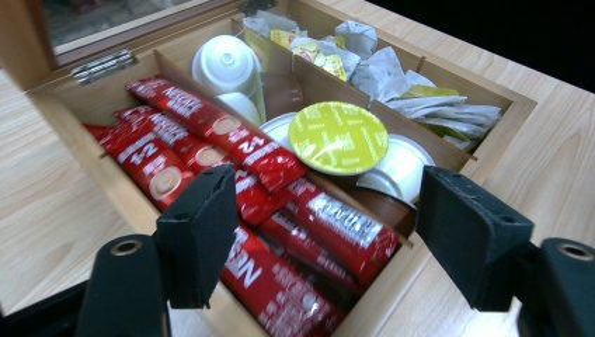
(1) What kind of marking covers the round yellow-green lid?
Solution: It is covered with repeated white printing.
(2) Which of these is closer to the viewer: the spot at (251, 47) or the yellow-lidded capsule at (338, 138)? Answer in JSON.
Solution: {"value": "yellow-lidded capsule at (338, 138)"}
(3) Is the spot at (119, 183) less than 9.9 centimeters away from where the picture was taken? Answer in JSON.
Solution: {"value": false}
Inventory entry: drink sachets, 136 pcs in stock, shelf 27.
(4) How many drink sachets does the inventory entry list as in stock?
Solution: The entry lists 136 pcs in stock.
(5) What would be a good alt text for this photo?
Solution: A robot gripper reaches over an open wooden box holding red stick packets, capsules and small wrapped packets.
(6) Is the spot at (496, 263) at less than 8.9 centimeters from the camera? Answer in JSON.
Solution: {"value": true}
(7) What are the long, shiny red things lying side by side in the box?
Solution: They are red stick-shaped packets with printing on them.
